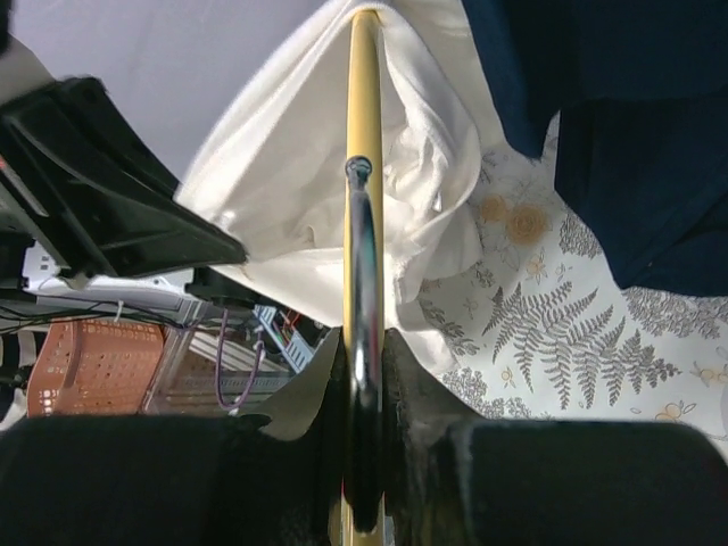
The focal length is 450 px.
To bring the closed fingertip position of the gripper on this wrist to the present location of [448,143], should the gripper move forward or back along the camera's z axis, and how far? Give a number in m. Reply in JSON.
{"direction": "forward", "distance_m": 0.032}

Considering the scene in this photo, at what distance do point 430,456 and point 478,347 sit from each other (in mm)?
398

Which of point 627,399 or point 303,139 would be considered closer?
point 303,139

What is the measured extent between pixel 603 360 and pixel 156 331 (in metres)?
0.828

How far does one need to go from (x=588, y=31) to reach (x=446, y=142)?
0.238 feet

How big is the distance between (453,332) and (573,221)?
0.154 m

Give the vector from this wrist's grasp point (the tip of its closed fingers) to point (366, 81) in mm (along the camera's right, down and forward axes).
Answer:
(0, -85, 1)

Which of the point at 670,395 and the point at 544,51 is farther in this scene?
the point at 670,395

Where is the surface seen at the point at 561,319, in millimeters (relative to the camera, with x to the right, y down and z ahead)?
(164, 35, 377)

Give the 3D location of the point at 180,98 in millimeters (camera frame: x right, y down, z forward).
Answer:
(-300, -287, 705)

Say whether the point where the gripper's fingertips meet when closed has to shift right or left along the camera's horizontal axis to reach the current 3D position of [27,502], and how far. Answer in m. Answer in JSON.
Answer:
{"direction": "left", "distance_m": 0.023}

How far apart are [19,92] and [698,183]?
15.77 inches

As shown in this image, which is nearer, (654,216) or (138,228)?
(138,228)

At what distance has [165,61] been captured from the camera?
66.7cm

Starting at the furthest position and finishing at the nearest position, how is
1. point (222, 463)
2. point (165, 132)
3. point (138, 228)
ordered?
1. point (165, 132)
2. point (138, 228)
3. point (222, 463)

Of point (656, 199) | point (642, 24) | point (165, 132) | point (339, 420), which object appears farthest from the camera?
point (165, 132)

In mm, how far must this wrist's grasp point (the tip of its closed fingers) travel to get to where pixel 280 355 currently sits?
526

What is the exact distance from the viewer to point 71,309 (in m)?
0.764

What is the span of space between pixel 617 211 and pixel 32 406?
111.0 centimetres

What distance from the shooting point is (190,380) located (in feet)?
3.168

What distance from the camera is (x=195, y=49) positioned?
2.231 ft

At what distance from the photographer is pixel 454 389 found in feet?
1.432

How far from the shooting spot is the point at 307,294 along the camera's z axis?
10.87 inches

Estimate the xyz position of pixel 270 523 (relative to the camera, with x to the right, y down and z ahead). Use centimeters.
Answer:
(-1.1, 2.7, 4.9)

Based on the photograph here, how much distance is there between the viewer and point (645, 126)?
1.033ft

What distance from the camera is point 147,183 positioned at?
0.238 metres

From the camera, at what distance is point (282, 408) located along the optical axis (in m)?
0.081
